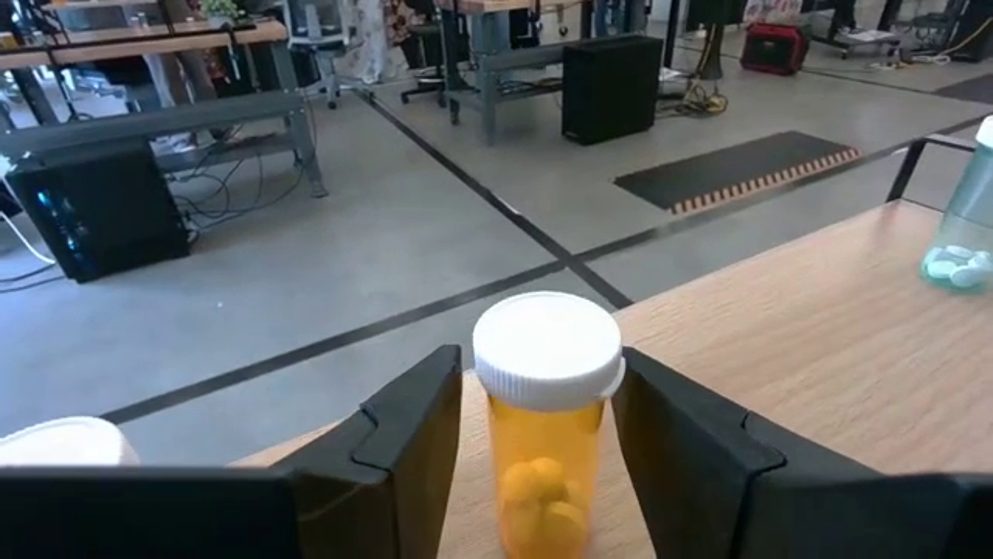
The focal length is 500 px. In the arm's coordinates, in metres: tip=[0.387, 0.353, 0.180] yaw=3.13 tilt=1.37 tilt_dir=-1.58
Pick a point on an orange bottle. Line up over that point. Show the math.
Orange bottle: at (546, 336)
Where the gripper would land: (546, 371)
Error right in the picture ≈ 0.000 m
Error up in the picture ≈ -0.008 m, ignoring height (the point only appears above the landing spot because of the viewpoint)
Picture right, in the arm's axes = (cos(yaw), sin(yaw)) = (cos(3.13), sin(3.13)) = (-1.000, 0.012)
Picture up, in the arm's axes = (-sin(yaw), cos(yaw)) = (-0.012, -1.000)
Move = error right * picture right + error up * picture up = 0.000 * (-1.000, 0.012) + (-0.008) * (-0.012, -1.000) = (0.000, 0.008) m
New position = tip + move = (0.387, 0.353) + (0.000, 0.008) = (0.387, 0.361) m
Length of the move = sqrt(0.000^2 + 0.008^2) = 0.008 m
Lined up before moving (within 0.02 m)? 0.008 < 0.02, so yes
